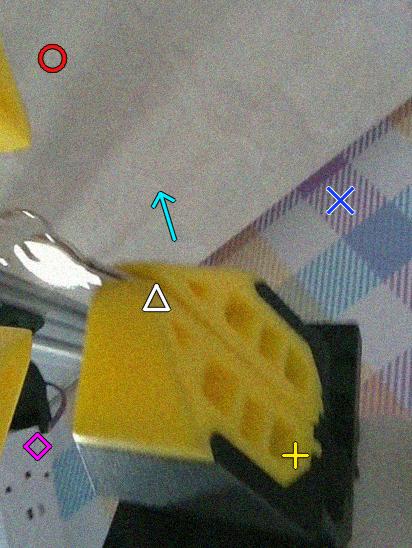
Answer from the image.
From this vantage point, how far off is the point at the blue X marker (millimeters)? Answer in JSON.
{"value_mm": 720}
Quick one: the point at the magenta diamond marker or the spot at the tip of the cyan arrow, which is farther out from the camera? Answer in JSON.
{"value": "spot at the tip of the cyan arrow"}
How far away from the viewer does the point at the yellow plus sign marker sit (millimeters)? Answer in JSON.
{"value_mm": 114}
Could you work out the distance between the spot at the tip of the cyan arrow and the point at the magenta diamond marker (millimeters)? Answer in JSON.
{"value_mm": 279}
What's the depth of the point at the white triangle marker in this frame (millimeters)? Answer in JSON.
{"value_mm": 96}
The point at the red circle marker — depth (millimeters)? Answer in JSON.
{"value_mm": 327}
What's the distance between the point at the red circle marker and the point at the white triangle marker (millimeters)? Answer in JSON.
{"value_mm": 300}
